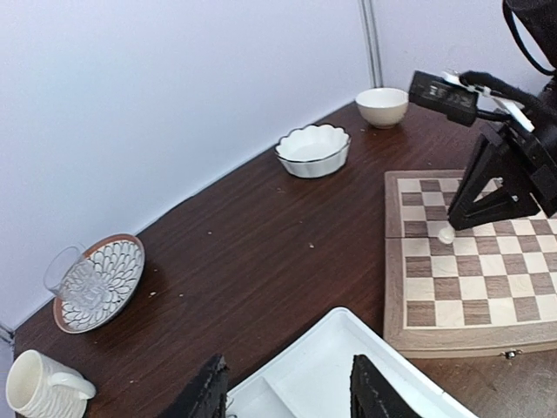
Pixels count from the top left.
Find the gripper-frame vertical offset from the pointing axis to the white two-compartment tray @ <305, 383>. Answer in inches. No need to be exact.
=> Go 7 inches down.
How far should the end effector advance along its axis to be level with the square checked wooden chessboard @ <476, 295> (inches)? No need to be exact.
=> 6 inches or so.
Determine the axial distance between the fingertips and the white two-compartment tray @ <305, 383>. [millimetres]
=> 109 millimetres from the fingertips.
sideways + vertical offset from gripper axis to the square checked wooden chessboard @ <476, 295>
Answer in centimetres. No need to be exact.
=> It's 20 centimetres right and 10 centimetres down.
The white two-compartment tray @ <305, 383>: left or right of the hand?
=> Right, I think.
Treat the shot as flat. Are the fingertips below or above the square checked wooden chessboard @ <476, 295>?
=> In the shot, the fingertips are below the square checked wooden chessboard @ <476, 295>.
